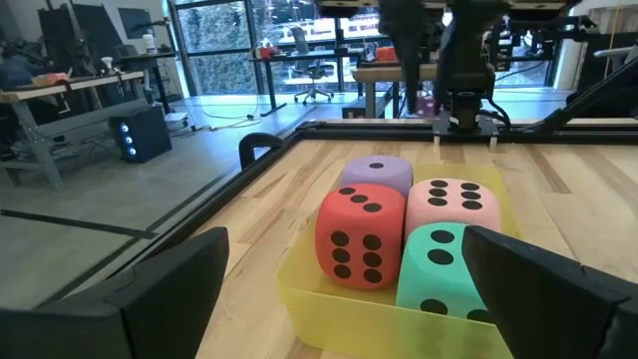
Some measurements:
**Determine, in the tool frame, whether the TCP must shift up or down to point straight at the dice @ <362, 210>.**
down

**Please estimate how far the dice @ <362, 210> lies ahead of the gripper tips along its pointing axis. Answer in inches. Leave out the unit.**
6.6

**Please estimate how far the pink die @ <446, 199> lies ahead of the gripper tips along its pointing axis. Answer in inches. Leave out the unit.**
7.0

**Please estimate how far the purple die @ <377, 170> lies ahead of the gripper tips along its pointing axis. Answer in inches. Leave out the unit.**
10.2

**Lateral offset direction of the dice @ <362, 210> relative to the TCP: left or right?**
right

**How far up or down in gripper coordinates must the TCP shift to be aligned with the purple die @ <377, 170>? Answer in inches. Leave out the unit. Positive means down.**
2.3

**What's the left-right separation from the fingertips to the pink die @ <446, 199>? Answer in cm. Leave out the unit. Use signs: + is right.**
10.4

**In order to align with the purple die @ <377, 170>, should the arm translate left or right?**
right

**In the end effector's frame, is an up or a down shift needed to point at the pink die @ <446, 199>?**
down

